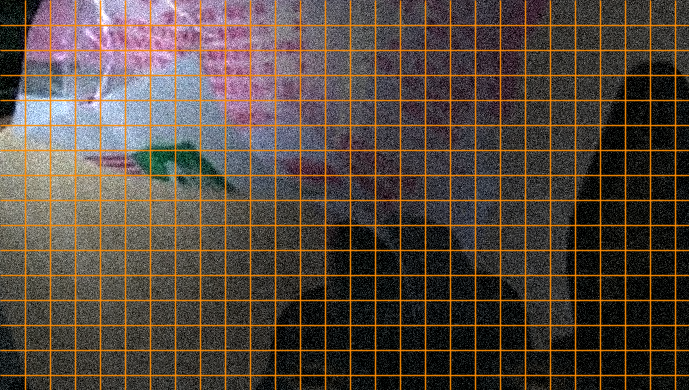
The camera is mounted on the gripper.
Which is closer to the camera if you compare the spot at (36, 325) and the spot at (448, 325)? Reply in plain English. It looks like the spot at (448, 325) is nearer.
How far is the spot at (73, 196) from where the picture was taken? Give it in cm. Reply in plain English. Around 38.3 centimeters.
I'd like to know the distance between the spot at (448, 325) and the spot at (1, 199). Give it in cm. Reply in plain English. It's about 38.4 centimeters.
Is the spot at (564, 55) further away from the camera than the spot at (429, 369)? Yes
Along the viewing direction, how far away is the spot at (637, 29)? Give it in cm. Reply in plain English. I'd say 34.6 centimeters.
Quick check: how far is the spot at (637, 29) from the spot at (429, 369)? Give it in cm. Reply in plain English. 31.6 centimeters or so.
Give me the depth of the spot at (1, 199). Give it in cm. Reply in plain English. 39.7 centimeters from the camera.
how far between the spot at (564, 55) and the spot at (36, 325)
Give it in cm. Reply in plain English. Roughly 29.7 centimeters.
